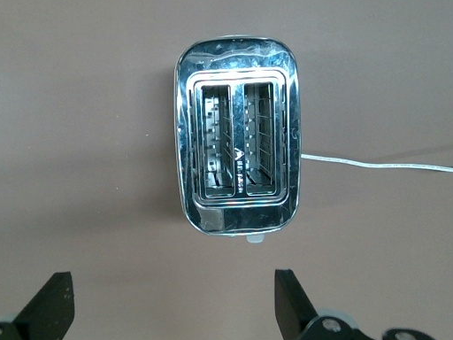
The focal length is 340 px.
If the end effector should aim straight at the toaster at (237, 145), what in-plane move is needed?
Options: 6.3 cm left, 3.7 cm down | 6.3 cm right, 3.7 cm up | 6.3 cm left, 3.7 cm up | 6.3 cm right, 3.7 cm down
Answer: 6.3 cm right, 3.7 cm up
Suppose you drive the end effector forward by 10 cm. Would you still come up short of the toaster at (237, 145)?
Options: No | Yes
Answer: Yes
